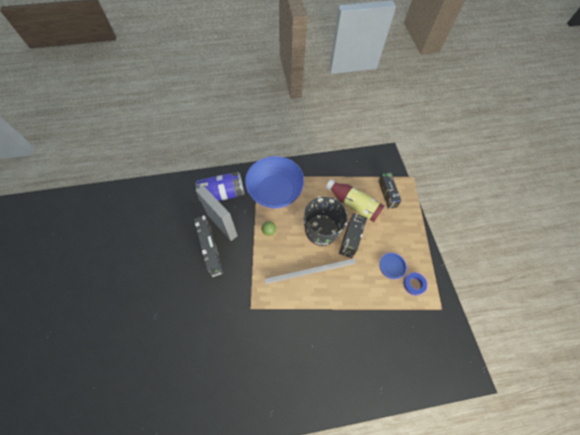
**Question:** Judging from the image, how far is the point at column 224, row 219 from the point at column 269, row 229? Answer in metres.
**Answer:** 0.133

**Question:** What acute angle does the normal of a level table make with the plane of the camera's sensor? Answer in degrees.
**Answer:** 64

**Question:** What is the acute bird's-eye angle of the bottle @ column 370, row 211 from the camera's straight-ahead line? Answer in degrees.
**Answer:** 57

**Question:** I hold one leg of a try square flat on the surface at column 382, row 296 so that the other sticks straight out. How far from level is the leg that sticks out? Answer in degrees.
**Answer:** 90

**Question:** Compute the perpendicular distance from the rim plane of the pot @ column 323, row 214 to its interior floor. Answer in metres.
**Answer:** 0.090

